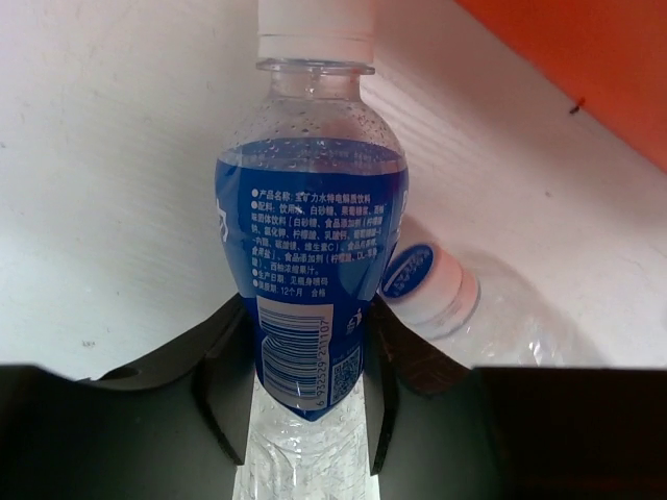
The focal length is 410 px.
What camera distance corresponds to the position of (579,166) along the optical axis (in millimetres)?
175

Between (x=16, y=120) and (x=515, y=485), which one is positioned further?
(x=16, y=120)

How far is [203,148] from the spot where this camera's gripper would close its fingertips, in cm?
7.0

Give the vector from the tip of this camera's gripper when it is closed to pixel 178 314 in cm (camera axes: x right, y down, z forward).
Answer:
(-6.2, 1.1, 3.8)

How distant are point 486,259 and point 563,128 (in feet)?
0.21

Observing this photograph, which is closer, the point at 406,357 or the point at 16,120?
the point at 406,357

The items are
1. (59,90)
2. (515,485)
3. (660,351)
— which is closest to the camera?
(515,485)

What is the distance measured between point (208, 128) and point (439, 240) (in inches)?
4.25

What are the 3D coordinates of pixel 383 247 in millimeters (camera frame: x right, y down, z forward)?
(15, -2, 110)

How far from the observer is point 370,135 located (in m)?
0.10

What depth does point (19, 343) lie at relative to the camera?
186 millimetres

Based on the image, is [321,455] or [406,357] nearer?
[406,357]

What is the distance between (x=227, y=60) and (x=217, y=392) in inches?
4.43

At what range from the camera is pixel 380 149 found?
9.9cm

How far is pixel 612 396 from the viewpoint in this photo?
32 millimetres

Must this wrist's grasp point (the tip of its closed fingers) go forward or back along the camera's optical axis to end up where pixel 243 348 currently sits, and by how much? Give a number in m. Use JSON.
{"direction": "back", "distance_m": 0.036}

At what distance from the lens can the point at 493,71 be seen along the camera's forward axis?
15.3 cm

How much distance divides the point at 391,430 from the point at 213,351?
1.60 inches

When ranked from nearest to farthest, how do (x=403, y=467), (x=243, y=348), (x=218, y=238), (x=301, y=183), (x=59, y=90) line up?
(x=403, y=467) → (x=301, y=183) → (x=243, y=348) → (x=59, y=90) → (x=218, y=238)

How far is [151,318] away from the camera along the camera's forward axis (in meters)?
0.19

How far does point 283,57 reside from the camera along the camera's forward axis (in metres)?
0.10

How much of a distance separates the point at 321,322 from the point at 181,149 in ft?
0.30

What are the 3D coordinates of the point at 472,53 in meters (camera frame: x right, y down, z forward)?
(0.054, -0.074, 0.150)

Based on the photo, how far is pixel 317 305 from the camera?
0.11 metres

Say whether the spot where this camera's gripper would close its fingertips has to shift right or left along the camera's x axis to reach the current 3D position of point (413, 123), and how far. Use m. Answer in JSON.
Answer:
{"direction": "right", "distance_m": 0.040}

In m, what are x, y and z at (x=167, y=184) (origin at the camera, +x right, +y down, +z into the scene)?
(-0.062, -0.027, 0.160)

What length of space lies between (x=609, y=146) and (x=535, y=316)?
0.09 metres
